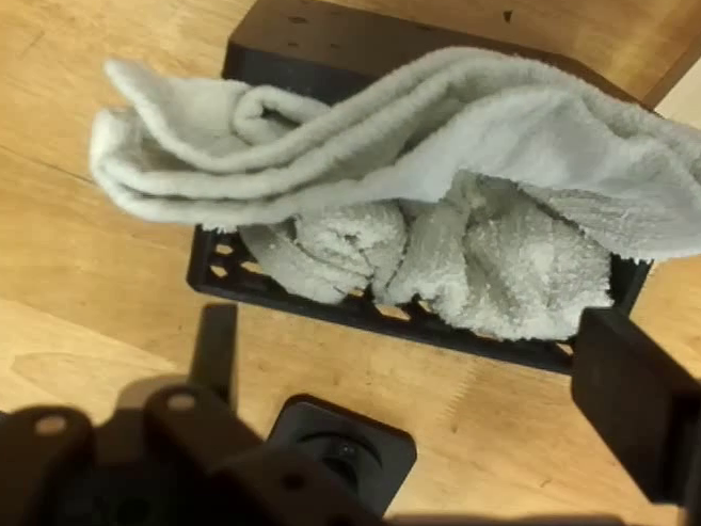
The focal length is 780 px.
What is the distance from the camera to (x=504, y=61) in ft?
0.618

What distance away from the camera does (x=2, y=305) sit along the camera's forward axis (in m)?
0.394

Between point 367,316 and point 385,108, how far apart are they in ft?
0.293

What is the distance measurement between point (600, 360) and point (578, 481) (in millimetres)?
311

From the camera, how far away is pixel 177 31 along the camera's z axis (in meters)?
0.337

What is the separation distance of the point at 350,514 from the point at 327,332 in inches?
12.37

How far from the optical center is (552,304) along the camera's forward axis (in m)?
0.235

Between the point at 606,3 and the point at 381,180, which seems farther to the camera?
the point at 606,3

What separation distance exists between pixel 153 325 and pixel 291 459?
1.038 ft

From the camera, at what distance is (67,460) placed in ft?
0.336

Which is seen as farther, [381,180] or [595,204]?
[595,204]

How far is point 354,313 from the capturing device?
10.00 inches

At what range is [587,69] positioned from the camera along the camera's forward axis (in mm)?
332

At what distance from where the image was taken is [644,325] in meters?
0.403

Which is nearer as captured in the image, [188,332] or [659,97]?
[659,97]

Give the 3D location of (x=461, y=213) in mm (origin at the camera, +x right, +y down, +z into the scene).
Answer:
(32, -15, 237)

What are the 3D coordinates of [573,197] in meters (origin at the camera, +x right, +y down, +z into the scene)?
(0.060, -0.018, 0.219)

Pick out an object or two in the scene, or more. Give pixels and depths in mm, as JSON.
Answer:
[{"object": "white cloth", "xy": [488, 136], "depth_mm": 190}, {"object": "black box", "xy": [368, 313], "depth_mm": 254}]
